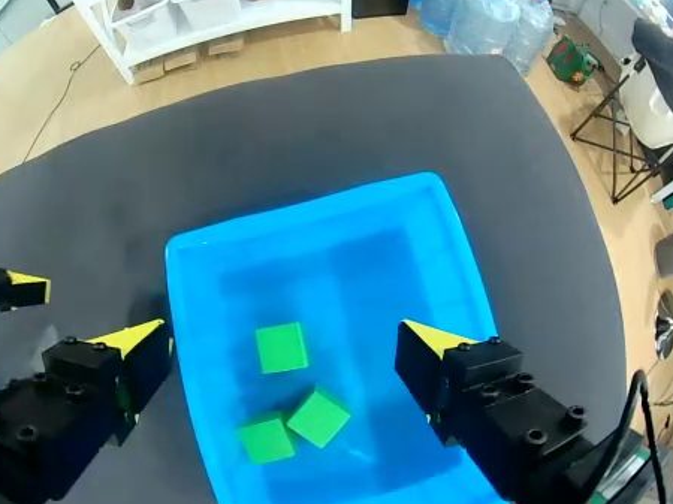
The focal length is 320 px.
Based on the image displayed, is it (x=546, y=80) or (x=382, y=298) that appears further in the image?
(x=546, y=80)

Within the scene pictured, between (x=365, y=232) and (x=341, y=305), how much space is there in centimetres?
5.5

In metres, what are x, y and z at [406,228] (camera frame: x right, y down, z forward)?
(0.052, -0.017, 0.234)

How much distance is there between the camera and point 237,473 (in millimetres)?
155

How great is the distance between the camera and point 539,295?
234 mm

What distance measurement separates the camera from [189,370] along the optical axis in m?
0.151

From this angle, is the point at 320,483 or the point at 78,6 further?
the point at 78,6

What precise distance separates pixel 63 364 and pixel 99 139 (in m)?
0.325

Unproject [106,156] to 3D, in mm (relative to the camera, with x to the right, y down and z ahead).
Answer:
(-241, -97, 259)

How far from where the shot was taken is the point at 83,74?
118.6 centimetres

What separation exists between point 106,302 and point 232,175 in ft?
0.535

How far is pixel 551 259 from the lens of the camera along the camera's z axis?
242 mm

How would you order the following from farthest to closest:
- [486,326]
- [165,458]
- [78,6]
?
1. [78,6]
2. [165,458]
3. [486,326]

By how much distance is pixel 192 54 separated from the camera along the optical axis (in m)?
1.149

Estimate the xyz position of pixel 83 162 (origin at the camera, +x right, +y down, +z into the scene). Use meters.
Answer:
(-0.279, -0.093, 0.257)

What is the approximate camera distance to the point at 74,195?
0.248 m

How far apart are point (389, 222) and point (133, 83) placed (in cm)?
157.0

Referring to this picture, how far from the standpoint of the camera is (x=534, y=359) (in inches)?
8.66

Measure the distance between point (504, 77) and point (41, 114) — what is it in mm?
2202

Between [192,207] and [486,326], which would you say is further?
[192,207]

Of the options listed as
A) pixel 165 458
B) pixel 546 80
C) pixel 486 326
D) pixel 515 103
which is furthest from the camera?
pixel 546 80

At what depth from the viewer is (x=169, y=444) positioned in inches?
7.71

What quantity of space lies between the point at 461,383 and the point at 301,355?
0.128 metres
